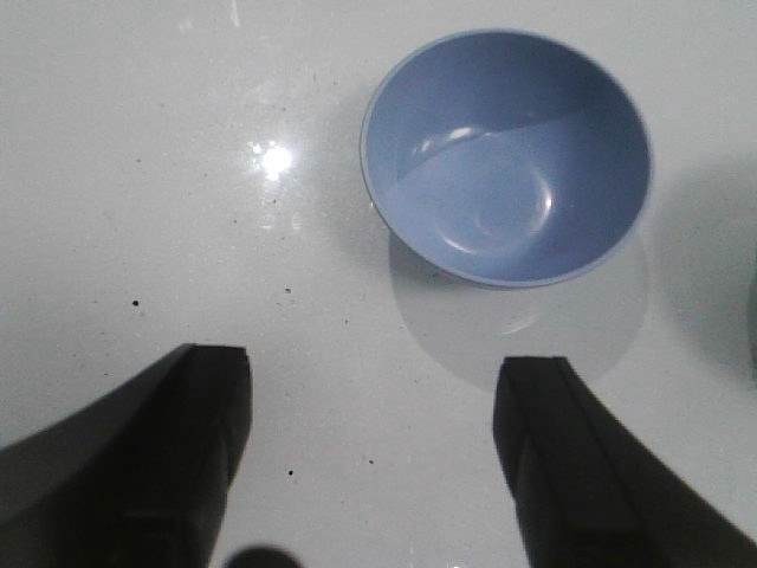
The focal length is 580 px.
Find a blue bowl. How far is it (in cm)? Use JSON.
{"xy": [505, 150], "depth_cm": 32.6}
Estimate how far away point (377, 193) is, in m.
0.272
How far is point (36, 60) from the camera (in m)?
0.355
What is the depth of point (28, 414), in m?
0.284
